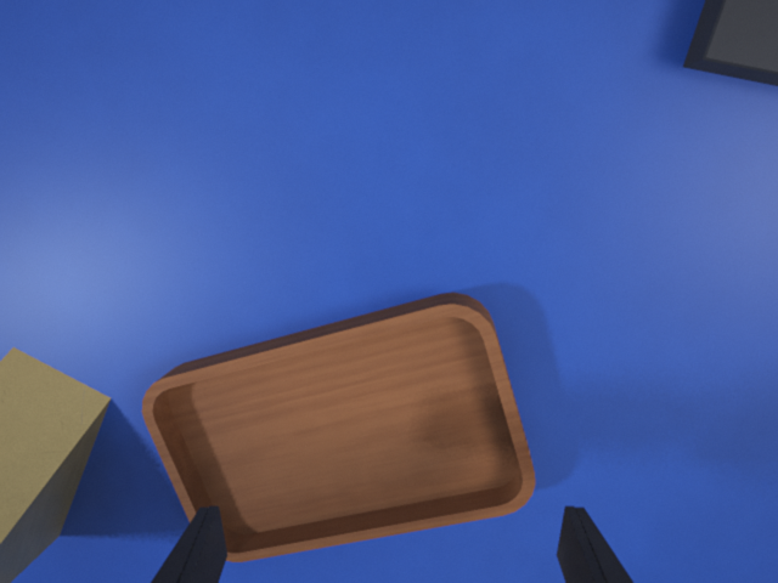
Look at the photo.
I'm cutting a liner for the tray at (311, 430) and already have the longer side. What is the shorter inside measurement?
6.5 centimetres
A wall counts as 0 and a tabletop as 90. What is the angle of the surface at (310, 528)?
1 degree
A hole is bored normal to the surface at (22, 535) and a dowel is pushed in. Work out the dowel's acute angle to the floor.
0 degrees
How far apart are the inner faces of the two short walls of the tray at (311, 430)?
11.2 centimetres
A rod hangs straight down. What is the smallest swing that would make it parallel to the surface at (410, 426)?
90 degrees
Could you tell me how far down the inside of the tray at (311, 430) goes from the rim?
1.0 centimetres
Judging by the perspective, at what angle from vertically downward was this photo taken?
17 degrees
